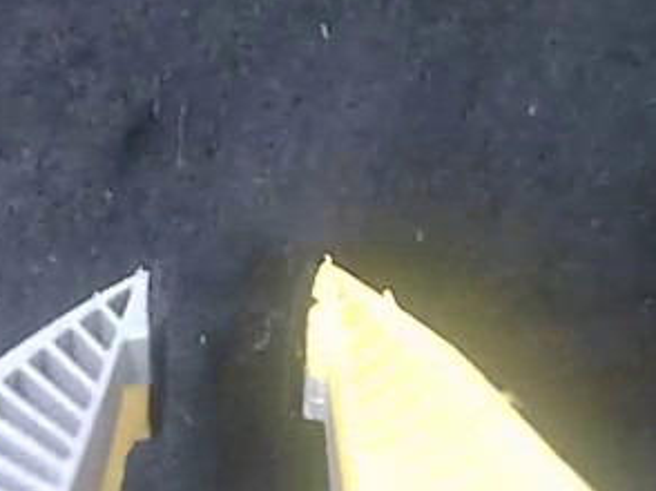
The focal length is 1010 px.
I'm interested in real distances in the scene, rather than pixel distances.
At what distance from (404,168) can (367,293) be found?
0.92 inches

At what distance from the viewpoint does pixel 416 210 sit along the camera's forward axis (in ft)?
0.46

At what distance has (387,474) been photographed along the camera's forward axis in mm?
95

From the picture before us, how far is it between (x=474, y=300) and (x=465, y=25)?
0.04 m

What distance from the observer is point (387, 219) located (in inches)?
5.47

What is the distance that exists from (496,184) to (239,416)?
47mm

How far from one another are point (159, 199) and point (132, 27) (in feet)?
0.08

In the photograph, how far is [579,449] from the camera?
14.3cm

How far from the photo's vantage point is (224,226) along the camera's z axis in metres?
0.14

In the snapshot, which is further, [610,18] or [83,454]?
[610,18]

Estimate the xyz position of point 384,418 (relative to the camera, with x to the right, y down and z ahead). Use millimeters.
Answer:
(6, 17, 103)

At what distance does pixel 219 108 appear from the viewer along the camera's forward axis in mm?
137

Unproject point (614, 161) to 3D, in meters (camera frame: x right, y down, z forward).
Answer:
(0.039, -0.011, 0.140)

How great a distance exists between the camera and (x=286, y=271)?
139 millimetres

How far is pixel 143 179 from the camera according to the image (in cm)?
13.7

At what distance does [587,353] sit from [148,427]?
0.199 feet

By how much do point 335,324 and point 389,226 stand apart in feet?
0.08

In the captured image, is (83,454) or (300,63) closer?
(83,454)

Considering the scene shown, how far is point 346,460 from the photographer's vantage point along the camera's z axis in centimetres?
9.9

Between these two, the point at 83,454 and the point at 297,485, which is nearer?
the point at 83,454

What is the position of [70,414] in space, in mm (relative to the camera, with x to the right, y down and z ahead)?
(-26, 17, 101)
